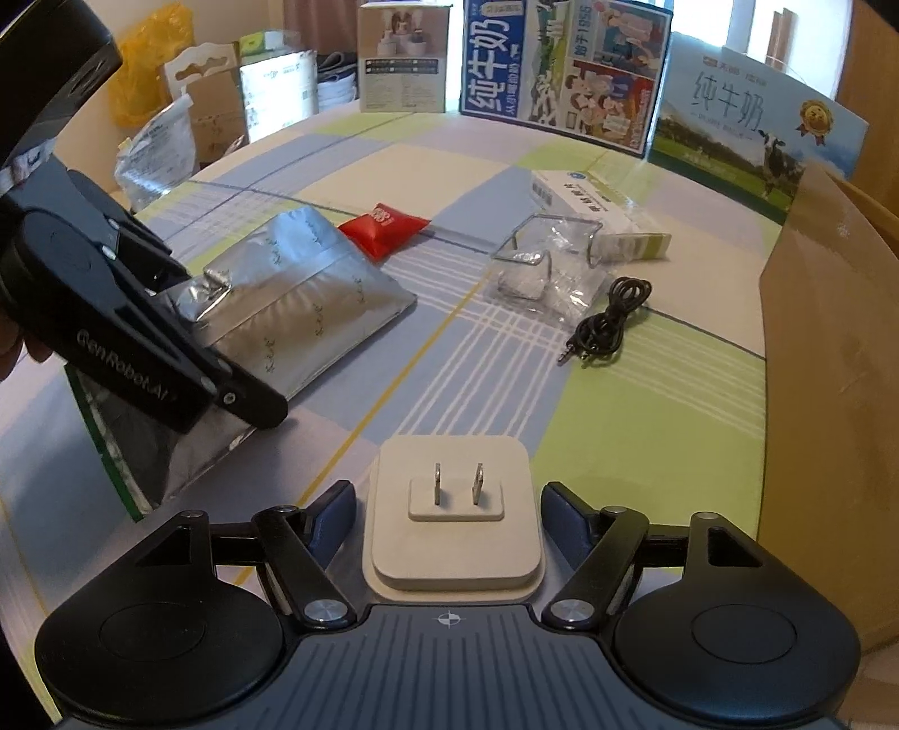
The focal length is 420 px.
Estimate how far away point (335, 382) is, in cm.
20.7
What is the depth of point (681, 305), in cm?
26.2
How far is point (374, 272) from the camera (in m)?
0.224
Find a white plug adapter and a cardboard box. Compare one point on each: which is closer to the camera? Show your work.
White plug adapter: pixel (450, 530), depth: about 11.5 cm
Cardboard box: pixel (563, 194), depth: about 30.7 cm
Comparison: 11.5 < 30.7
Answer: white plug adapter
